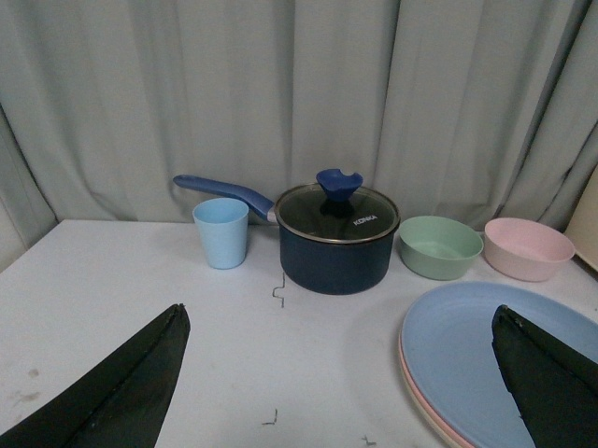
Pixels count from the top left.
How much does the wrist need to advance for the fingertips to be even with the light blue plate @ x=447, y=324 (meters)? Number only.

0.250

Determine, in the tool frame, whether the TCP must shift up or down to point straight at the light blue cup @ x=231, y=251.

down

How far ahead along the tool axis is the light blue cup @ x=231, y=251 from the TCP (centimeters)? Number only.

36.4

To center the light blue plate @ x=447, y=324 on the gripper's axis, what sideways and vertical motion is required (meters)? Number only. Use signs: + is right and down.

0.169, 0.251

